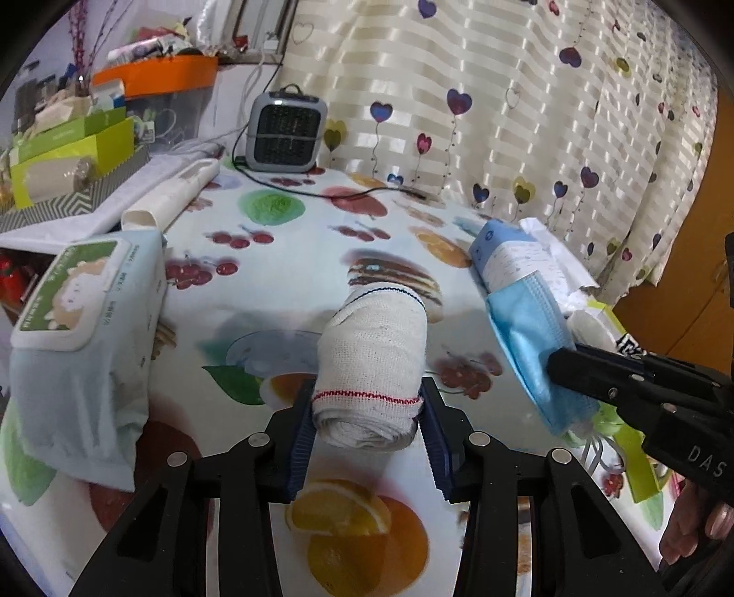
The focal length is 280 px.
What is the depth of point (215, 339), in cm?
17.2
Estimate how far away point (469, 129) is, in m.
0.53
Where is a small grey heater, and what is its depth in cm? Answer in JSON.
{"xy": [286, 125], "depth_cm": 34.6}
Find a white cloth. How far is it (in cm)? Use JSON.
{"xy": [365, 398], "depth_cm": 9.4}
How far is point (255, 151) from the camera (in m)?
0.36
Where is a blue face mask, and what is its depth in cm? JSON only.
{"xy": [526, 318], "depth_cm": 13.2}
